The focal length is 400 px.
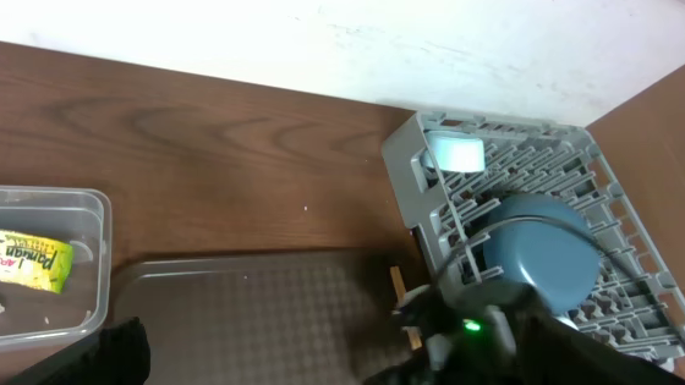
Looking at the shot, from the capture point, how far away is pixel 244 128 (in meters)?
0.596

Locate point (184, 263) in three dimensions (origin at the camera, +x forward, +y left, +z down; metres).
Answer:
(0.461, 0.187, 0.084)

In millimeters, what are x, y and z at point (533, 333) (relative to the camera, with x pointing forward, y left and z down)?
(91, -44, 32)

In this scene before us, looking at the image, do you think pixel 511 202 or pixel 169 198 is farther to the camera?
pixel 511 202

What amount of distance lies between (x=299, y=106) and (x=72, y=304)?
42.5 cm

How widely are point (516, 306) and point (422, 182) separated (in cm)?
33.3

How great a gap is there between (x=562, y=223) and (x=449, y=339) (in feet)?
1.137

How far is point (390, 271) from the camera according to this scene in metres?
0.592

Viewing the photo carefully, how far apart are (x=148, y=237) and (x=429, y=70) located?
20.40 inches

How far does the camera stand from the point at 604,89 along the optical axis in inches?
33.54

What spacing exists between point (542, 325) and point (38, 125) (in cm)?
56.9

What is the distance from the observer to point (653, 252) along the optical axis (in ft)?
2.478

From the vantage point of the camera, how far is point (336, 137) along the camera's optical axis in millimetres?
671

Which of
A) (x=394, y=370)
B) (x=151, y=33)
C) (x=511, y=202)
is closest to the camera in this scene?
(x=394, y=370)

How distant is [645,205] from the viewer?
2.856 ft

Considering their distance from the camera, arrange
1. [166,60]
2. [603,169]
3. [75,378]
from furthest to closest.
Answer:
[603,169]
[166,60]
[75,378]

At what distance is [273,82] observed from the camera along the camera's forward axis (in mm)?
651

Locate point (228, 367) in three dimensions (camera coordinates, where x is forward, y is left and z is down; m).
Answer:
(0.437, 0.128, 0.195)

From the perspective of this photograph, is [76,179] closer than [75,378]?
No

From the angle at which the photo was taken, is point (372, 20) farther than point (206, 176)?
Yes

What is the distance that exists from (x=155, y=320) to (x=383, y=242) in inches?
13.08

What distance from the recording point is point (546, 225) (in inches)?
24.30

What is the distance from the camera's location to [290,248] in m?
0.540
